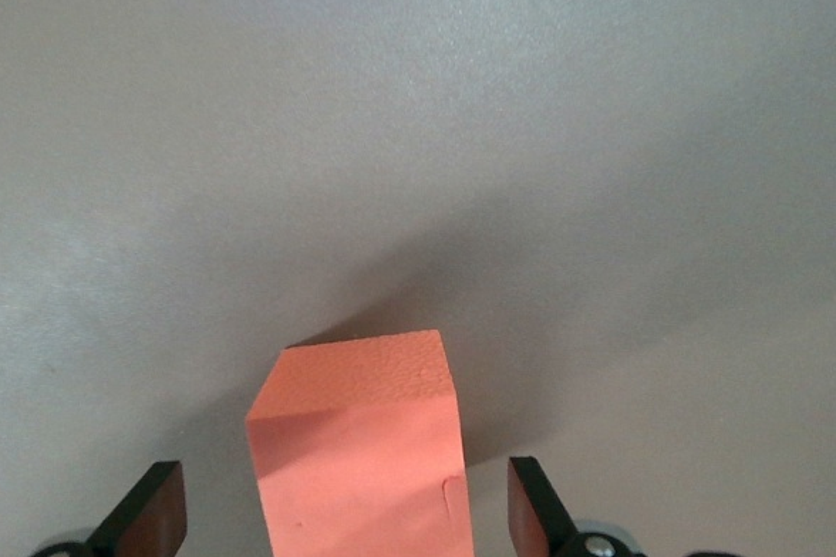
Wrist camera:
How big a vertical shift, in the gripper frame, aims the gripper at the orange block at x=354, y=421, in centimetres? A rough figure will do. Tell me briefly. Jog 2 centimetres up.
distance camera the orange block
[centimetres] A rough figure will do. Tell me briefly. It's about 15 centimetres away.
